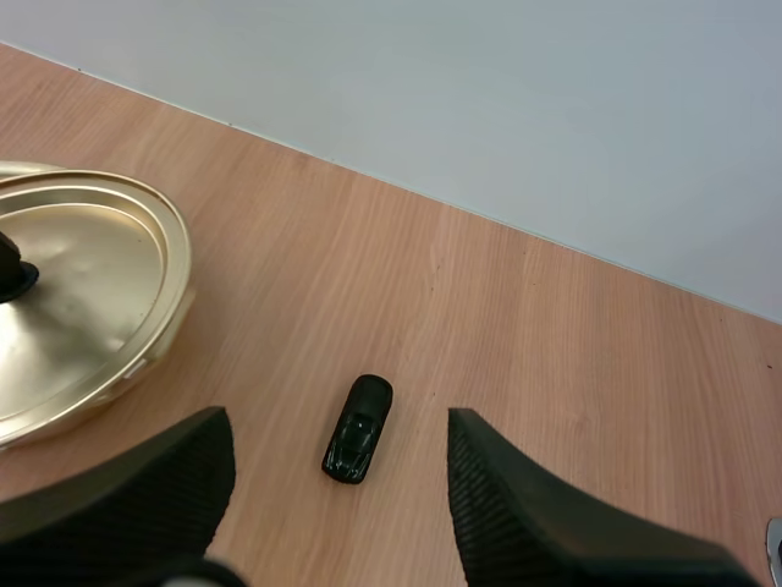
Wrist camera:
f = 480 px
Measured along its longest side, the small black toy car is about 67 mm.
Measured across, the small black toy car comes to 27 mm.
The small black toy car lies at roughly 291 mm from the camera.
